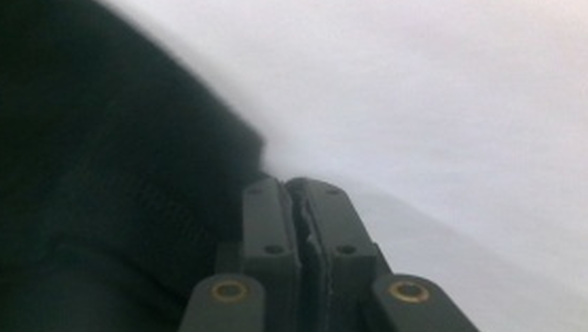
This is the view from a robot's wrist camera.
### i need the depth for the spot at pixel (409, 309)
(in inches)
approx. 2.6 in

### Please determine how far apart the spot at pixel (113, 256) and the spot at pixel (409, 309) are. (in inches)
approx. 3.2 in

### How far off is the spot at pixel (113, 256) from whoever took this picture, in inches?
approx. 4.5 in

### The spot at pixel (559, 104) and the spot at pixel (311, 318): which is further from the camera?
the spot at pixel (559, 104)

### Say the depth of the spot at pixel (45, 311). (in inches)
approx. 4.1 in

